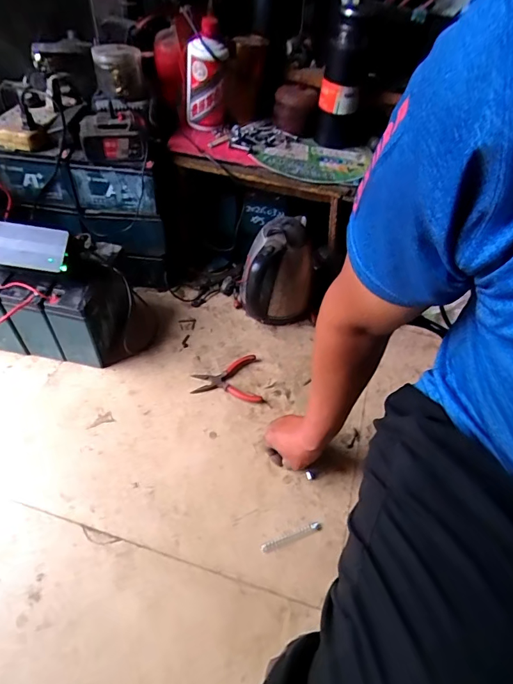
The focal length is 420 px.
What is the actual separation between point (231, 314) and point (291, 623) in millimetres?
605

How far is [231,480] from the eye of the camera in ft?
2.383

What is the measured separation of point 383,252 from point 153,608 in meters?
0.586

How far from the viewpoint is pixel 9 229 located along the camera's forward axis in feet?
2.298

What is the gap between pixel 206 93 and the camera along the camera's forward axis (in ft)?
2.833

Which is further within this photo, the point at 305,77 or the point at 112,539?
the point at 305,77

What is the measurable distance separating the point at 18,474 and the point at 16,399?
5.98 inches

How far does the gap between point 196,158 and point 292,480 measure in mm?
639

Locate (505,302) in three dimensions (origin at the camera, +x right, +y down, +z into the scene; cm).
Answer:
(13.5, -2.1, 22.9)

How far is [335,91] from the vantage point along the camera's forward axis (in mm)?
847

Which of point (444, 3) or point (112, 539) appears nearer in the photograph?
point (112, 539)

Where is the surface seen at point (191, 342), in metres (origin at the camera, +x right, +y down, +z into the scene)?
(-0.139, 0.002, 0.903)

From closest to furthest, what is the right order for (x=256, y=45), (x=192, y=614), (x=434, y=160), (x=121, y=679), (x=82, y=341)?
1. (x=434, y=160)
2. (x=121, y=679)
3. (x=192, y=614)
4. (x=82, y=341)
5. (x=256, y=45)

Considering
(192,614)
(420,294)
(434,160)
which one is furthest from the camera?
(192,614)

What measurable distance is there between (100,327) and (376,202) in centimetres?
64.7

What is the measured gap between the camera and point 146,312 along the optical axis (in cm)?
91.6

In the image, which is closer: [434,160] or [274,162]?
[434,160]

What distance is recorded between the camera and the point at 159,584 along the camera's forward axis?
61.7cm

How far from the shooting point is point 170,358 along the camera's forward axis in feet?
2.872

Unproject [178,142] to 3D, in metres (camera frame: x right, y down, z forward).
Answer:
(-0.158, -0.403, 0.849)

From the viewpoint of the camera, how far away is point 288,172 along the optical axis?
82.7 cm

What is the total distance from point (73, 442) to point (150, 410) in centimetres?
14.3

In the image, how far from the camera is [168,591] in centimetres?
61.3
